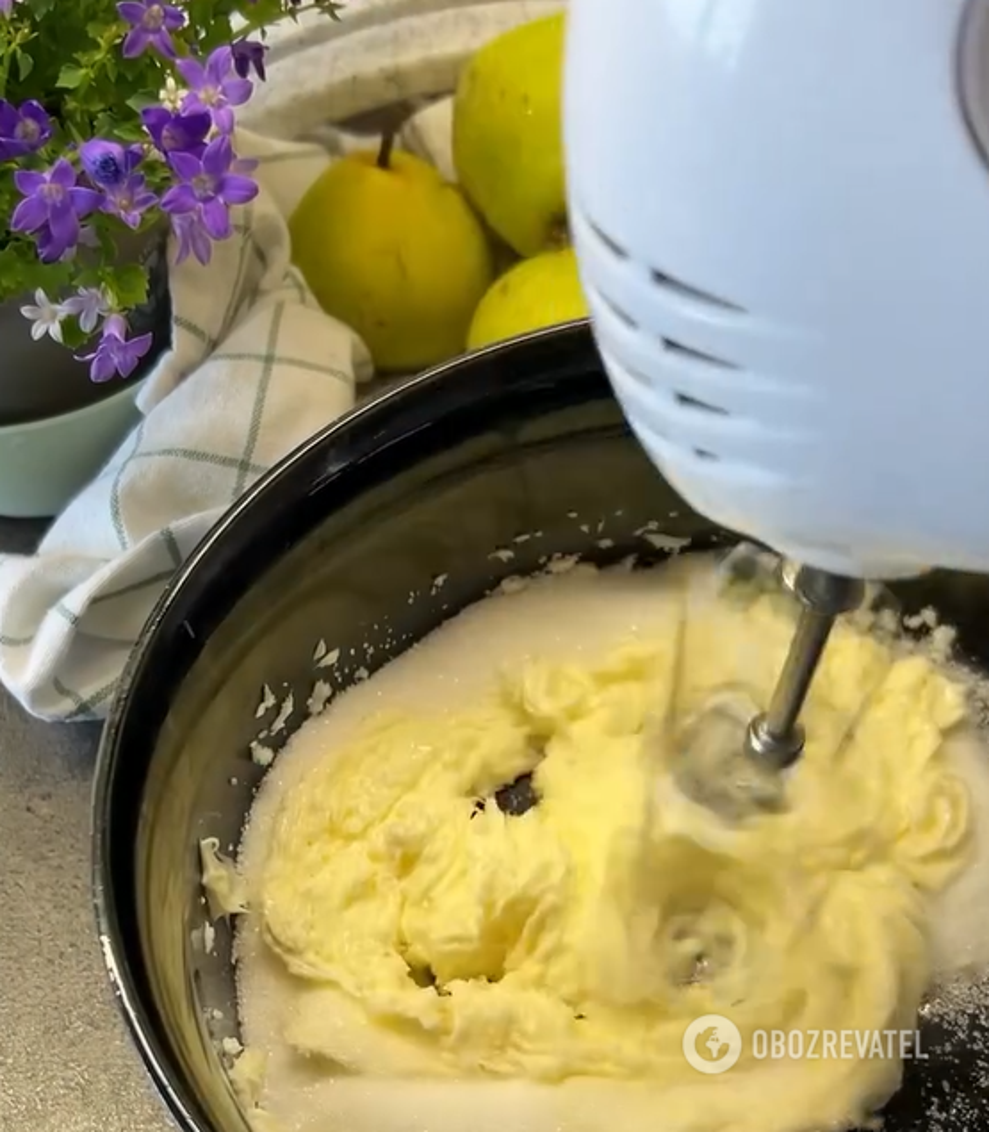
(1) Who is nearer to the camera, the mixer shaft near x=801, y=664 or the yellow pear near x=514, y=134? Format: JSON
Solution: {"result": "mixer shaft"}
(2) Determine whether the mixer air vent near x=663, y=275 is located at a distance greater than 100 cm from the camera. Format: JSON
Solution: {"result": false}
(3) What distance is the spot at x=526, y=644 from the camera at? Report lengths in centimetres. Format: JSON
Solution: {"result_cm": 80.1}
